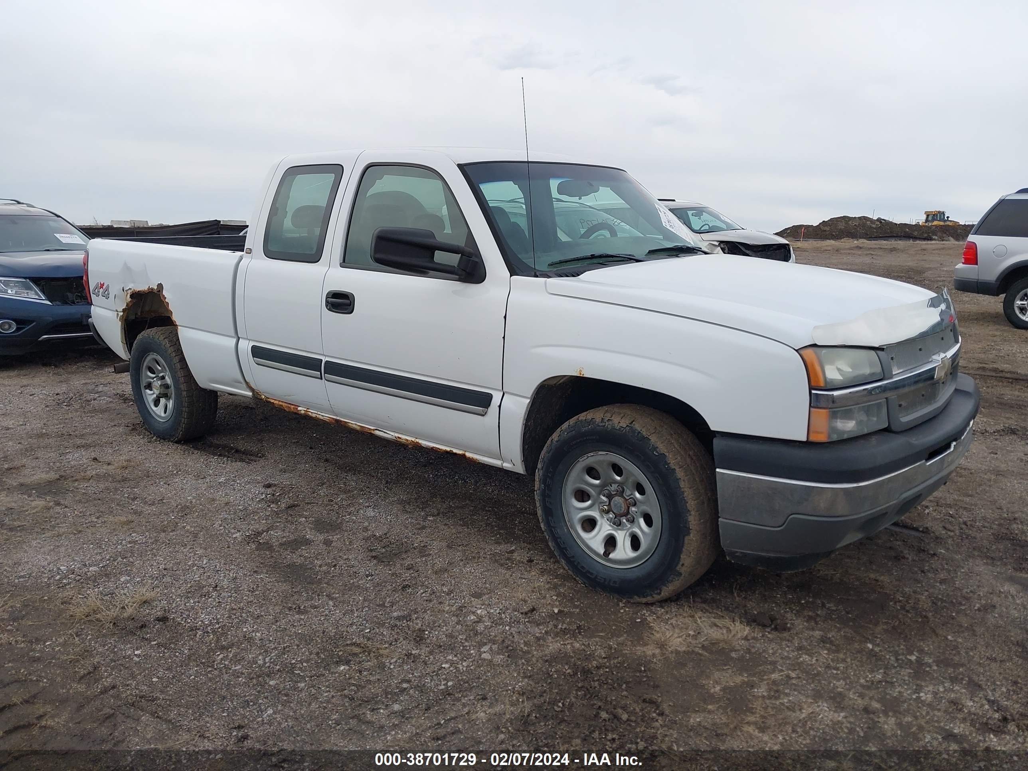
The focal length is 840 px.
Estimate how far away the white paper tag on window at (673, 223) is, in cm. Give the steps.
Edge pixels: (655, 206), (696, 245)
Physical size ≈ 32.3 cm
Size in pixels = √((696 − 655)² + (245 − 206)²) = 57 px
Distance = focal length × physical size / size in pixels = 840 × 32.3 / 57 = 476.0 cm
